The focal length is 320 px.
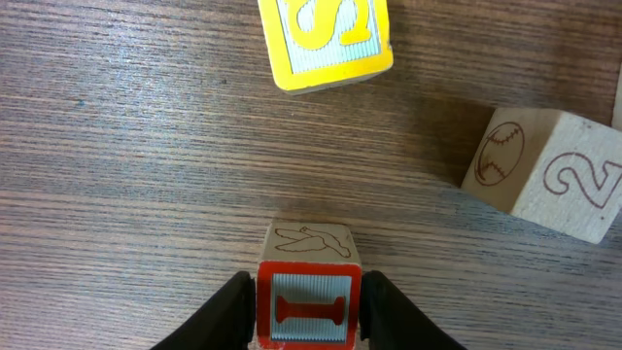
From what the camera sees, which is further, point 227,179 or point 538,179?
point 227,179

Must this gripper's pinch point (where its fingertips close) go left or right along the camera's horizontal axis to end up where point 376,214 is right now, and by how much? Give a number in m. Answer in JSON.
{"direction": "right", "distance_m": 0.025}

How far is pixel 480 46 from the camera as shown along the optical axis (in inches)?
4.20

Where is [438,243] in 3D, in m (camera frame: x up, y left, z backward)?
(-0.026, -0.049, -0.121)

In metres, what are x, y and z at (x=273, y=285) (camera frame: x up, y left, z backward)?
(-0.030, 0.011, -0.088)

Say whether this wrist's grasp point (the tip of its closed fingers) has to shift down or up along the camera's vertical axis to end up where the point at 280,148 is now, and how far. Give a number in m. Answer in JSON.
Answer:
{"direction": "up", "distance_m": 0.044}

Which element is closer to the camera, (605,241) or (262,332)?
(262,332)

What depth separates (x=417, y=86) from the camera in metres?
0.109

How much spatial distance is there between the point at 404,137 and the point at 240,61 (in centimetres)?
6.3

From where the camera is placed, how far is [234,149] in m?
0.113

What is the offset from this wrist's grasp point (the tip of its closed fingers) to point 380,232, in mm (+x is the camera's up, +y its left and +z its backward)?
(12, -27, -25)

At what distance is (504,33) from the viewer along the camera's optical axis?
10.6cm

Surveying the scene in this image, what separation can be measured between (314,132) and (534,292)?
0.109 metres

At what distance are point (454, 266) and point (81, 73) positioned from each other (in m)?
0.153

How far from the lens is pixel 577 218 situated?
88mm

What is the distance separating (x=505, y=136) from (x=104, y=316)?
6.44 inches

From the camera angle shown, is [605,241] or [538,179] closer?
[538,179]

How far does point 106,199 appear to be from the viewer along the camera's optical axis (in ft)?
0.383

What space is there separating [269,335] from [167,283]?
0.057 meters

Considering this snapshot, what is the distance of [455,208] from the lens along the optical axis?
11.8cm

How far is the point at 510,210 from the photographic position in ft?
0.289

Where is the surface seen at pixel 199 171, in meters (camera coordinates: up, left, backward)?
(0.002, 0.041, -0.115)

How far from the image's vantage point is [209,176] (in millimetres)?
115

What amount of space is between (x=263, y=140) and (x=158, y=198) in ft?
0.148

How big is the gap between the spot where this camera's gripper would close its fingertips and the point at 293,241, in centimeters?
1.5
